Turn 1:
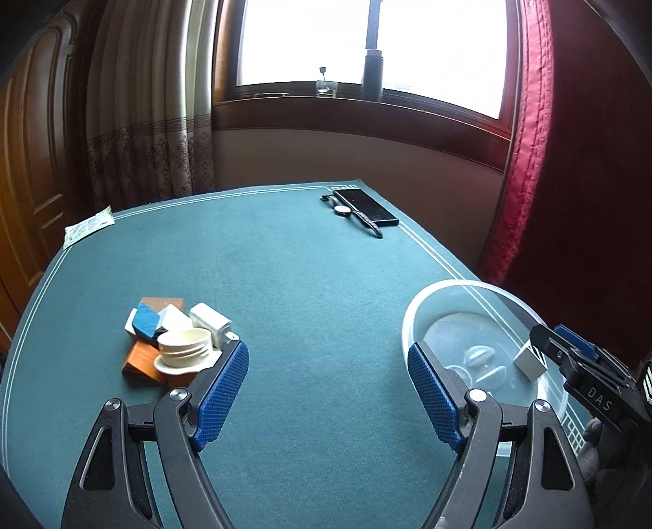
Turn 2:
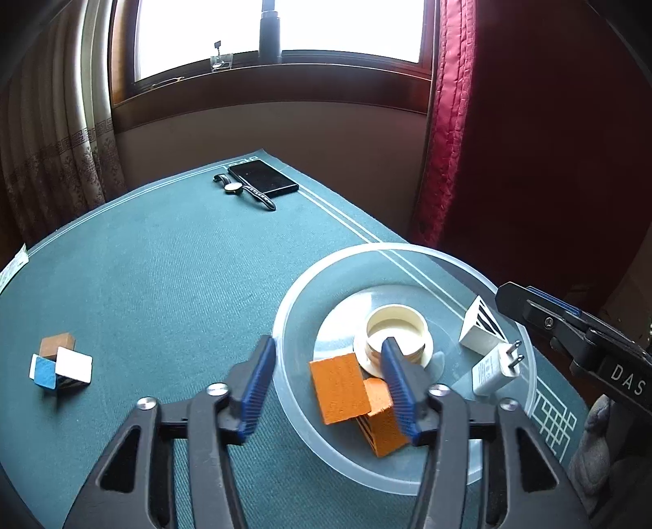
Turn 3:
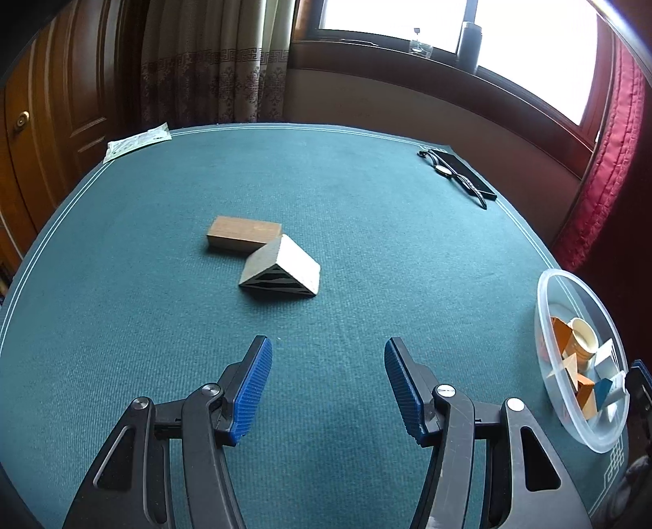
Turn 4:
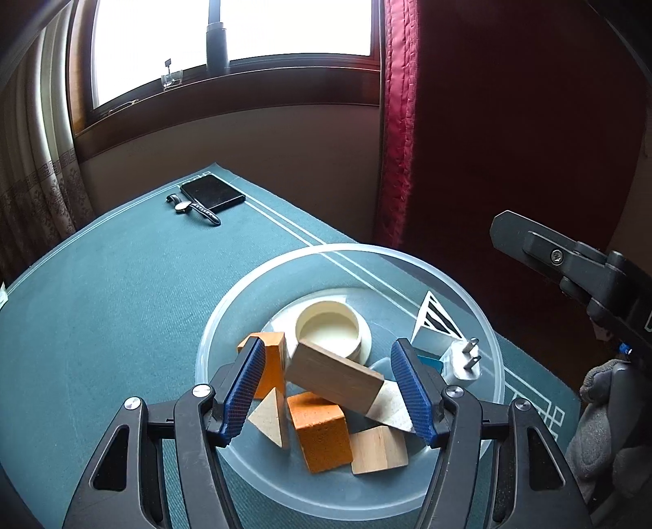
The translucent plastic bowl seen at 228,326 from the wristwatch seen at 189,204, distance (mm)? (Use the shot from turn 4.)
Taking depth into account, the translucent plastic bowl seen at 228,326 and the wristwatch seen at 189,204 are 269 millimetres apart.
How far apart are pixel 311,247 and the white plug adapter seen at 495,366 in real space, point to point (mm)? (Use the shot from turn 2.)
The direct distance between pixel 311,247 and the white plug adapter seen at 495,366 works out to 230 millimetres.
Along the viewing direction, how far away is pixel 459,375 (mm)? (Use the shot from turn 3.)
The distance between the lens and pixel 459,375 is 150 millimetres.
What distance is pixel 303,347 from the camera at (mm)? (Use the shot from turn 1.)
The distance from the camera to pixel 303,347 is 239 millimetres.
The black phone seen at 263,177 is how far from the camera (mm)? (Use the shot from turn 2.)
The black phone seen at 263,177 is at a depth of 409 millimetres.
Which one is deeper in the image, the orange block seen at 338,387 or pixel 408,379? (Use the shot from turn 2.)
In terms of distance to the camera, between pixel 408,379 and the orange block seen at 338,387 the larger belongs to the orange block seen at 338,387.
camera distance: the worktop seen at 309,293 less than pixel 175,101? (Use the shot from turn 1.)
Yes.
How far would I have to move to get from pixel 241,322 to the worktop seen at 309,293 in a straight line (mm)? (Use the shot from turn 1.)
The actual distance between pixel 241,322 and the worktop seen at 309,293 is close to 90 millimetres.
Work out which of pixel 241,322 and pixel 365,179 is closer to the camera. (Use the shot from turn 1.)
Between pixel 241,322 and pixel 365,179, the one that comes first in depth is pixel 241,322.
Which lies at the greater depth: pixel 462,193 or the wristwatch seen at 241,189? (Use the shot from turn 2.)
Checking pixel 462,193 against the wristwatch seen at 241,189, the farther from the camera turns out to be pixel 462,193.
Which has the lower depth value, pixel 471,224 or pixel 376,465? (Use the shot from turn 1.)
In the comparison between pixel 471,224 and pixel 376,465, the closer to the camera is pixel 376,465.
